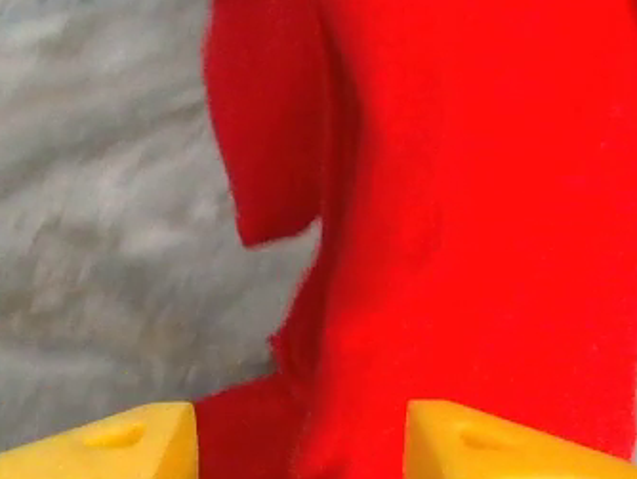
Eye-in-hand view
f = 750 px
What is the Euclidean distance between the point at x=235, y=321 and the point at x=121, y=134? [cm]
13.9
In terms of distance to the camera, which is greater: the point at x=94, y=165 or the point at x=542, y=27?
point at x=94, y=165
Checking: how far is the point at x=103, y=292 from my camera right now? [cm]
35.5
Of the point at x=235, y=321 and the point at x=121, y=134, which one is farther from the camera?
point at x=121, y=134
At what distance from the camera does the point at x=212, y=321 appear? [cm]
35.7
